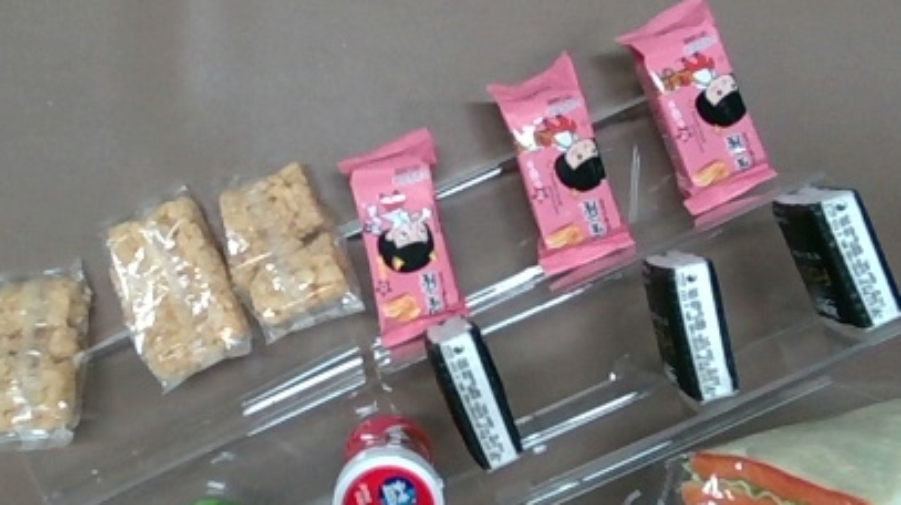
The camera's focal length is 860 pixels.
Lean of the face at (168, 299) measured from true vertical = 68°
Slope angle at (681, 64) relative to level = 6°
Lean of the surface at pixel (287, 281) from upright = 62°
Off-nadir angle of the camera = 6°
